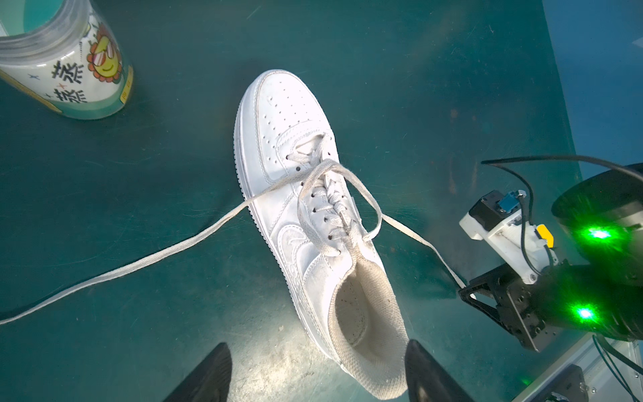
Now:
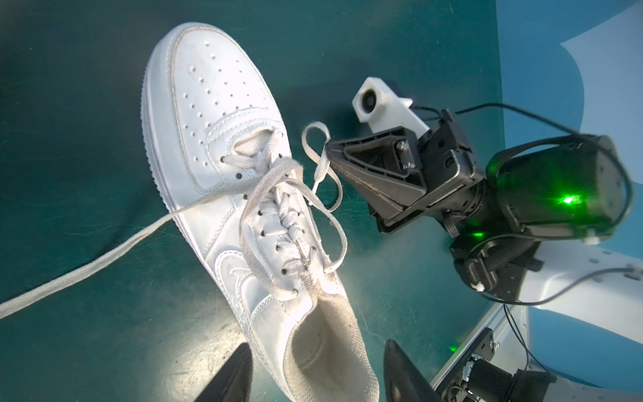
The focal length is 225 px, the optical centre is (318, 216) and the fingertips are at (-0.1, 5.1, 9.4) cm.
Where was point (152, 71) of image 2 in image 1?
[244, 104]
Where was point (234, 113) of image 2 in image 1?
[296, 124]
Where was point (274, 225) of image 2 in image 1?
[323, 203]
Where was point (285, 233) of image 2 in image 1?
[331, 208]
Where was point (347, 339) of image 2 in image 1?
[386, 313]
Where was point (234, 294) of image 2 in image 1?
[291, 260]
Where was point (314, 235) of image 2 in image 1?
[355, 214]
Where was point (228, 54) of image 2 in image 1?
[294, 86]
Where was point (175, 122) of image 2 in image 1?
[257, 134]
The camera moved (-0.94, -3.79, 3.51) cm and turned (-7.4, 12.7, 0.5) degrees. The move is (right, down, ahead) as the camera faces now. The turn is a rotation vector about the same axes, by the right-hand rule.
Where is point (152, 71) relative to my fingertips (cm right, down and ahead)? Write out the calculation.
In image 1: (244, 104)
Lens distortion: small, but non-square pixels can throw off triangulation
Depth ≈ 14.6 cm
Right of the camera ≈ -10.8 cm
Down from the camera ≈ -8.8 cm
Offset = (right, down, depth) - fingertips = (-10.8, -8.8, 14.6) - (-0.1, 5.1, 9.4) = (-10.7, -13.9, 5.2) cm
Between the fingers? no
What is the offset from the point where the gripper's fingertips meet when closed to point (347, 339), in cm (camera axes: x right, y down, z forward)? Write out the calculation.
In image 1: (386, 313)
Lens distortion: small
Corrected for the turn = (386, 313) rotated by (7.4, -12.7, -0.5) degrees = (333, 277)
Disparity in y = 277 - 339 = -62 px
Pixels from centre = 277 - 216 = 61 px
Depth = (focal length × move down - pixels from centre × move ahead) / disparity = (225 × (-3.79) - 61 × 3.51) / (-62) = (-852.75 - 214.11) / (-62) = -1066.86 / (-62) = 17.2 cm
Right of the camera ≈ 2.2 cm
Down from the camera ≈ 8.7 cm
Offset = (right, down, depth) - fingertips = (2.2, 8.7, 17.2) - (-0.1, 5.1, 9.4) = (2.3, 3.6, 7.8) cm
Between the fingers? no
